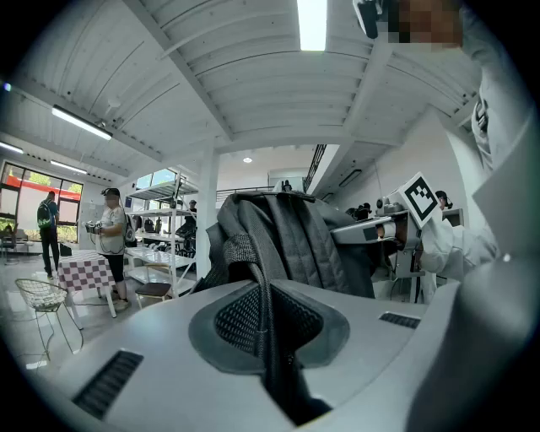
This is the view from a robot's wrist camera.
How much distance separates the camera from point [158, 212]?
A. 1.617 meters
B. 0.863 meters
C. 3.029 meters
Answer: A. 1.617 meters
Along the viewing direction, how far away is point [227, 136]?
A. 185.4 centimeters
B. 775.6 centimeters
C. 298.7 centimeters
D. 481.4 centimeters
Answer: A. 185.4 centimeters
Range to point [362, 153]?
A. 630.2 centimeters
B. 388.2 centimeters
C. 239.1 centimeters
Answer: C. 239.1 centimeters
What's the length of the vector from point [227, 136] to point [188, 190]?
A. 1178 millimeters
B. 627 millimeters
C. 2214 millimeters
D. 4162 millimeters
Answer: A. 1178 millimeters
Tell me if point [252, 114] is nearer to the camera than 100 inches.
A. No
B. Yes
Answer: B. Yes
